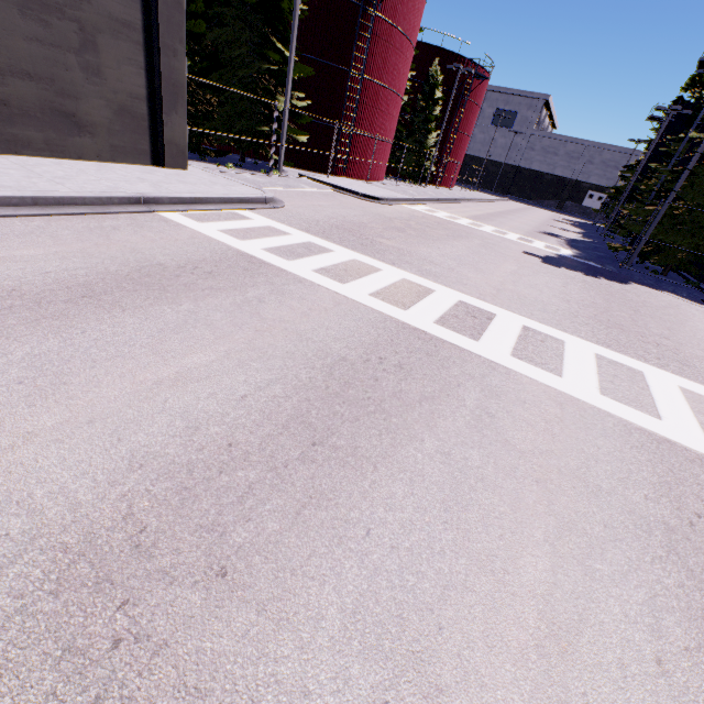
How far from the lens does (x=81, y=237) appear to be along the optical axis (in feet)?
20.5

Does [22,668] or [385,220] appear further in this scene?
[385,220]

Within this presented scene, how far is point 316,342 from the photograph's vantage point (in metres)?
4.89

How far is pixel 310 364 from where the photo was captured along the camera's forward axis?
440 centimetres

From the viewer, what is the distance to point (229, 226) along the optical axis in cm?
891

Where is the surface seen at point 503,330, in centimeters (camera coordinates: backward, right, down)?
(-685, 294, -42)

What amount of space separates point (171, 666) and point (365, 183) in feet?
92.1

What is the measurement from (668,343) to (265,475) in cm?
1011

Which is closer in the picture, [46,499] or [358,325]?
[46,499]

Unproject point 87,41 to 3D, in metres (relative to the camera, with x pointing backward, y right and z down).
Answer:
(-9.41, -7.07, -8.30)

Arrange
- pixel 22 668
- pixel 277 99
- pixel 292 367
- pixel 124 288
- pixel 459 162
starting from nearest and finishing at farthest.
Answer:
pixel 22 668, pixel 292 367, pixel 124 288, pixel 277 99, pixel 459 162

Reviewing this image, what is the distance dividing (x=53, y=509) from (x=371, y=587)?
2.15m

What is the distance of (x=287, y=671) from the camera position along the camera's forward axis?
1.88m

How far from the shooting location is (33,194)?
6.78 metres

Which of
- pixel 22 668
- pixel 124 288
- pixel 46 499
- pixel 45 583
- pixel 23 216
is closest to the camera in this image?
pixel 22 668

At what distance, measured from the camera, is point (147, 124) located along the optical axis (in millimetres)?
11484

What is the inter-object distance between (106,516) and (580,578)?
3482 millimetres

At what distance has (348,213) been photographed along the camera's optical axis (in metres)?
14.1

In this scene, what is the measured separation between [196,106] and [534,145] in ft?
214

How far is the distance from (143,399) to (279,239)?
648 cm

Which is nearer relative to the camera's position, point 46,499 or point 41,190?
point 46,499

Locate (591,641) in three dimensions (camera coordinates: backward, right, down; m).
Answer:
(-2.34, 1.59, 1.93)

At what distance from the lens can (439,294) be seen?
7906 mm
